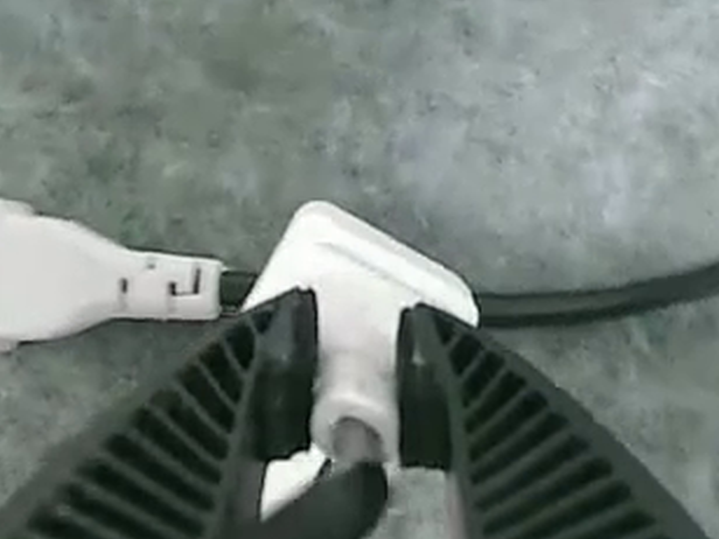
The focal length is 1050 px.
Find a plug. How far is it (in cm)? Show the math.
Position in the image: (43, 276)
Edge pixels: (53, 218), (53, 339)
Apparent size = 339 − 218 = 121 px
Physical size ≈ 1.8 cm
Distance = focal length × physical size ÷ apparent size = 1050 × 1.8 ÷ 121 = 15.6 cm
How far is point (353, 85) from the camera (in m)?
0.167
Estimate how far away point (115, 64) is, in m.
0.171
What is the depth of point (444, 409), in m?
0.107
